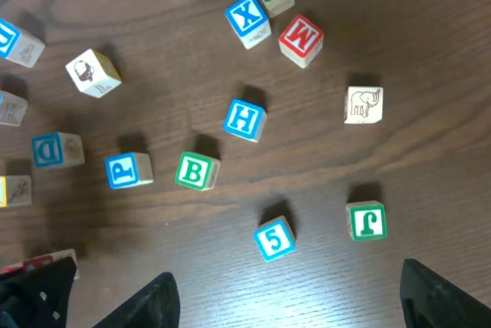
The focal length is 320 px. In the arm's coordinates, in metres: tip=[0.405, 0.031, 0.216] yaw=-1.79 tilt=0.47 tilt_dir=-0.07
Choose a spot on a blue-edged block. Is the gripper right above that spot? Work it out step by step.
Blue-edged block: pixel (246, 117)
Spot straight below the gripper: (298, 219)
Offset right in the image ≈ -0.046 m
Offset up in the image ≈ 0.095 m
Image right, in the arm's axes = (cos(yaw), sin(yaw)) = (cos(-1.79), sin(-1.79)) = (-0.217, -0.976)
Image up, in the arm's axes = (-sin(yaw), cos(yaw)) = (0.976, -0.217)
Move = offset right × image right + offset up × image up = -0.046 × (-0.217, -0.976) + 0.095 × (0.976, -0.217) = (0.103, 0.024) m
New position = tip + move = (0.405, 0.031) + (0.103, 0.024) = (0.508, 0.055) m
Distance to move = √(0.103² + 0.024²) = 0.106 m
Lined up (within 0.02 m)? 0.106 ≥ 0.02, so no
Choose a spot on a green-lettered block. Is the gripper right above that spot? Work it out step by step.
Green-lettered block: pixel (198, 168)
Spot straight below the gripper: (298, 219)
Offset right in the image ≈ -0.091 m
Offset up in the image ≈ 0.049 m
Image right, in the arm's axes = (cos(yaw), sin(yaw)) = (cos(-1.79), sin(-1.79)) = (-0.217, -0.976)
Image up, in the arm's axes = (-sin(yaw), cos(yaw)) = (0.976, -0.217)
Move = offset right × image right + offset up × image up = -0.091 × (-0.217, -0.976) + 0.049 × (0.976, -0.217) = (0.068, 0.078) m
New position = tip + move = (0.405, 0.031) + (0.068, 0.078) = (0.473, 0.109) m
Distance to move = √(0.068² + 0.078²) = 0.103 m
Lined up (within 0.02 m)? 0.103 ≥ 0.02, so no
